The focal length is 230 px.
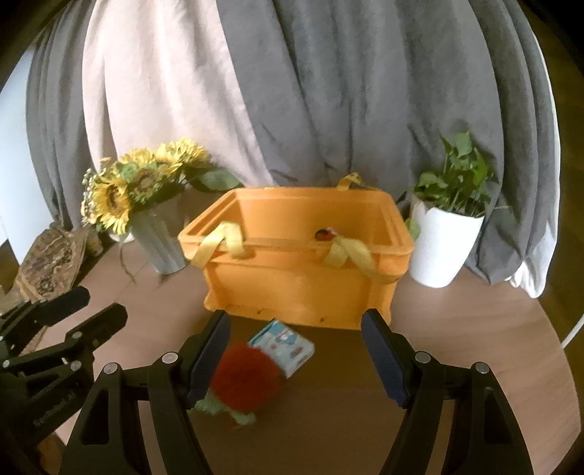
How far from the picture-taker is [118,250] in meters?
0.538

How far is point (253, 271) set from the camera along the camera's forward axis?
281mm

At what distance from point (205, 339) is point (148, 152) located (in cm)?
39.3

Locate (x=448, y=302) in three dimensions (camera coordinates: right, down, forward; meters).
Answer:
(0.267, 0.090, 0.320)

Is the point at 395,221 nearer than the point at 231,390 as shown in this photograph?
No

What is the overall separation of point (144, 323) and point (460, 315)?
1.792 feet

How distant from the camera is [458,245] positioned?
0.945 ft

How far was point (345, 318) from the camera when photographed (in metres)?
0.303

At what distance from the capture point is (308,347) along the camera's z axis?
0.258m

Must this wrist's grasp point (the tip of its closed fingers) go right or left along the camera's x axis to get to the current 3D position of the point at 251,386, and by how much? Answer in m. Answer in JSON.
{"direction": "left", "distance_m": 0.044}

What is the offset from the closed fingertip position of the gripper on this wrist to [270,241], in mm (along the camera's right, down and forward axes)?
(-28, -47, 113)

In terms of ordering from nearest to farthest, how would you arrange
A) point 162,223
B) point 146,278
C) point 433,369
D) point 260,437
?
point 433,369 → point 260,437 → point 162,223 → point 146,278

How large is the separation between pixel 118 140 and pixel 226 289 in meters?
0.483

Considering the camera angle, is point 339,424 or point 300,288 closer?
point 339,424

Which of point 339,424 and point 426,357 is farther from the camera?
point 339,424

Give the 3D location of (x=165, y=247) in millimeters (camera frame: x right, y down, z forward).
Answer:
(-259, -7, 392)

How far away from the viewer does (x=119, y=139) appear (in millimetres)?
377

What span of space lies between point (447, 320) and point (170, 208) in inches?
20.27

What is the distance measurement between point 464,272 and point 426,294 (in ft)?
0.448

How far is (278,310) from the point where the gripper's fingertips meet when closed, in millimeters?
200

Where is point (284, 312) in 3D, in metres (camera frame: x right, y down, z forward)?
(-0.016, 0.089, 0.319)

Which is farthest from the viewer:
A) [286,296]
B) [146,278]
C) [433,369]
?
[146,278]

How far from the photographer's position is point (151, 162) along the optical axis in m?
0.291

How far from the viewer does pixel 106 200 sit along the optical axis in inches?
10.50

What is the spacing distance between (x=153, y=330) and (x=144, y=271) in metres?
0.201

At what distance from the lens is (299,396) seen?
0.743 ft

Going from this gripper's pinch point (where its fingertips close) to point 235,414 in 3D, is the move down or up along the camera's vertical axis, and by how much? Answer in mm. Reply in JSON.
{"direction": "down", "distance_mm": 137}
